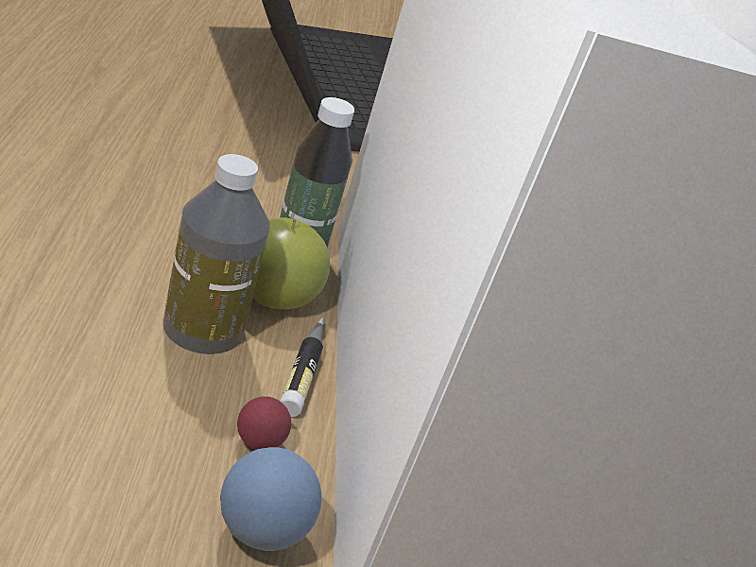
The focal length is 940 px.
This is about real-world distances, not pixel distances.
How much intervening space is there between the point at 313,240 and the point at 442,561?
34.4cm

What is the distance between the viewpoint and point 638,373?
1.502 ft

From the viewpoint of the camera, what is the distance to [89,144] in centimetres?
96.9

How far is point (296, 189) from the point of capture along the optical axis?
0.850m

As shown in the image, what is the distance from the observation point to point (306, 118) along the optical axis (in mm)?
1147

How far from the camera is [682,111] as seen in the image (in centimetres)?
37.5

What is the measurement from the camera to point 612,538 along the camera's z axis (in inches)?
20.94

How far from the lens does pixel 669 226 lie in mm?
407

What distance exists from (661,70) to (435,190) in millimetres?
211

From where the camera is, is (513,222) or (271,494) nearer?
(513,222)

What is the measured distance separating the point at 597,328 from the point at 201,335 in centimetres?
39.6

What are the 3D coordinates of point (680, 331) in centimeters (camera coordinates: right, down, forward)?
(14.3, 2.3, 44.3)

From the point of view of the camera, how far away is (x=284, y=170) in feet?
3.390

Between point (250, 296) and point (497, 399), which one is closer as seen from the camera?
point (497, 399)

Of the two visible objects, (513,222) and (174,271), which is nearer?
(513,222)

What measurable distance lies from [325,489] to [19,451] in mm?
214

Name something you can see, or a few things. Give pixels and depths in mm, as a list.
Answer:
- marker [303,371]: 751 mm

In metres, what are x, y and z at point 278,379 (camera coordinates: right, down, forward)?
(-0.081, 0.078, 0.763)
